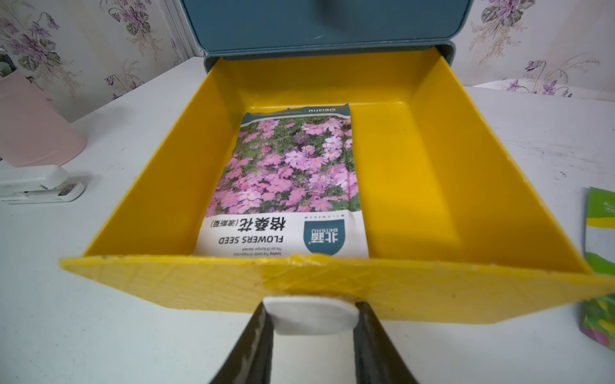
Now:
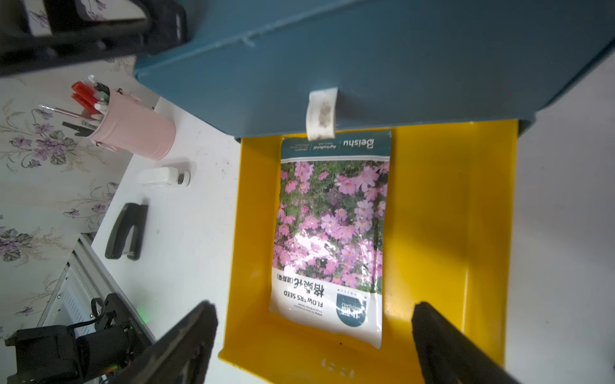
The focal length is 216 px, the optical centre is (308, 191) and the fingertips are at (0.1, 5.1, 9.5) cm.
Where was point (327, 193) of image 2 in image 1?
[293, 136]
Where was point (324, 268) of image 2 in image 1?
[286, 199]
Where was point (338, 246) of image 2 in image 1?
[305, 176]
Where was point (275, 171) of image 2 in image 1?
[232, 134]
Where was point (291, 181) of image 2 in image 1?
[252, 133]
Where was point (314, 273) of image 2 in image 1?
[272, 207]
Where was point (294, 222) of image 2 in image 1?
[251, 161]
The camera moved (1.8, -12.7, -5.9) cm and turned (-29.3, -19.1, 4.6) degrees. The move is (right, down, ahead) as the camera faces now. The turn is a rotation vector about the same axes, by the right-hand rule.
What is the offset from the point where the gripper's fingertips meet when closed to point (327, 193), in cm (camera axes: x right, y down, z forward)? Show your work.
Match in image 1: (293, 136)
Lens distortion: small
Corrected for the turn = (293, 136) rotated by (29.3, 19.1, -4.6) degrees = (364, -22)
Shift in y = -22 - 193 = -215 px
Pixels from centre = -22 - 191 = -213 px
Depth = (focal length * move down - pixels from centre * move ahead) / shift = (216 * (-12.7) - (-213) * (-5.9)) / (-215) = (-2743.2 - 1256.7) / (-215) = -3999.9 / (-215) = 18.6 cm
Right of the camera = (x - centre x) * depth / focal length = (327 - 308) * 18.6 / 216 = 1.6 cm
Down from the camera = (y - centre y) * depth / focal length = (193 - 191) * 18.6 / 216 = 0.2 cm
Offset = (right, down, depth) - fingertips = (1.6, 0.2, 18.6) - (0.1, 5.1, 9.5) = (1.5, -4.9, 9.1) cm
If I closed now, would that point be between the fingertips? no
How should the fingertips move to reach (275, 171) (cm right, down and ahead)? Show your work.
Match in image 1: (232, 134)
Lens distortion: small
Corrected for the turn = (232, 134) rotated by (29.3, 19.1, -4.6) degrees = (287, -1)
Shift in y = -1 - 171 = -172 px
Pixels from centre = -1 - 191 = -192 px
Depth = (focal length * move down - pixels from centre * move ahead) / shift = (216 * (-12.7) - (-192) * (-5.9)) / (-172) = (-2743.2 - 1132.8) / (-172) = -3876 / (-172) = 22.5 cm
Right of the camera ≈ -3.4 cm
Down from the camera ≈ -1.9 cm
Offset = (right, down, depth) - fingertips = (-3.4, -1.9, 22.5) - (0.1, 5.1, 9.5) = (-3.5, -7.0, 13.0) cm
If I closed now, would that point be between the fingertips? no
